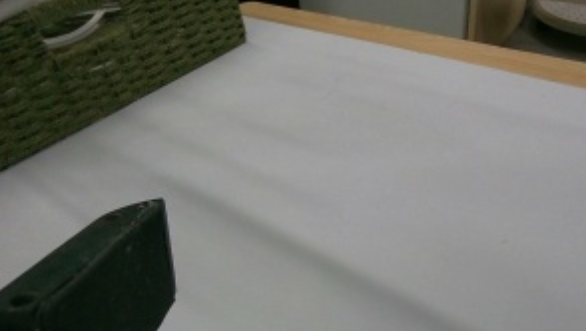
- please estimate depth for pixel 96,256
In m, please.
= 0.071
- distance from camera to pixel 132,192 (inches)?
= 14.8
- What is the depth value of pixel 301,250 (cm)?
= 29.3
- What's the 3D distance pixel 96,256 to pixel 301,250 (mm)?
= 230
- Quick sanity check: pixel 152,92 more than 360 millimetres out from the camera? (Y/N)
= Y
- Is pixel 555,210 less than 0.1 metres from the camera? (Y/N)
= N
